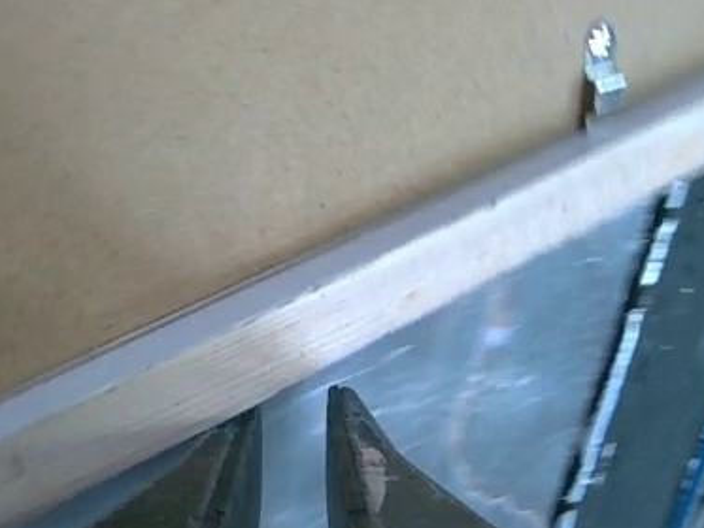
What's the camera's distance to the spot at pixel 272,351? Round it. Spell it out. fourteen centimetres
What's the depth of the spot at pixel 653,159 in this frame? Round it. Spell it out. nineteen centimetres
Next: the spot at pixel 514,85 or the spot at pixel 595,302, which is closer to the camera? the spot at pixel 514,85
